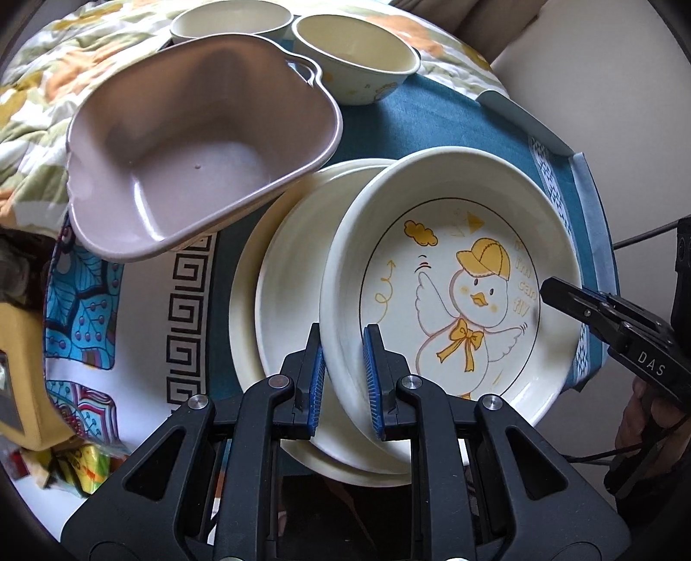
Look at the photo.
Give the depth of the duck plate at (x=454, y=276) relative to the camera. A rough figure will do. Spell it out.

one hundred forty-one millimetres

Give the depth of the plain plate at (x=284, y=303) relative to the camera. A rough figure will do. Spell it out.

one hundred twenty millimetres

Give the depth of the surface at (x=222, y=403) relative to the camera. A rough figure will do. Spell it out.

sixty-seven millimetres

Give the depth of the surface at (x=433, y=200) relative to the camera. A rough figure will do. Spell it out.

one hundred forty-seven millimetres

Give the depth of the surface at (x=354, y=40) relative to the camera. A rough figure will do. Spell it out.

one hundred ninety-one millimetres

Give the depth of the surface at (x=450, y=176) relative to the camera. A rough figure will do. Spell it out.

one hundred forty millimetres

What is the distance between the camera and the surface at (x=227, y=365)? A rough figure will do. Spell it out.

one hundred thirty millimetres

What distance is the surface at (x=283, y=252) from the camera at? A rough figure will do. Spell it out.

one hundred twenty-two millimetres

